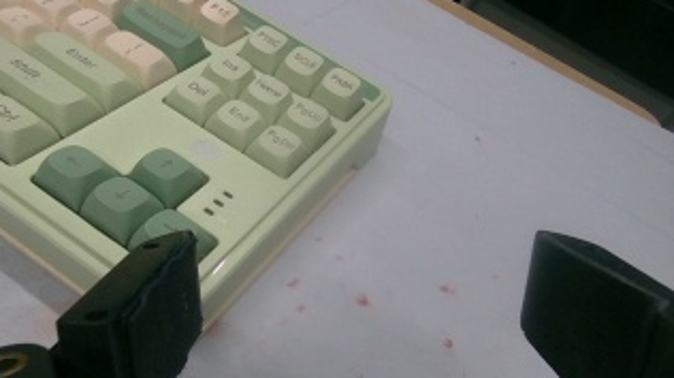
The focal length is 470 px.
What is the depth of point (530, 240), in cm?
23.6
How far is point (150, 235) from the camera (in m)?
0.133
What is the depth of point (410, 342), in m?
0.173
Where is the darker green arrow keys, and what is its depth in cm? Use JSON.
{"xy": [120, 186], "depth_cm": 14.0}
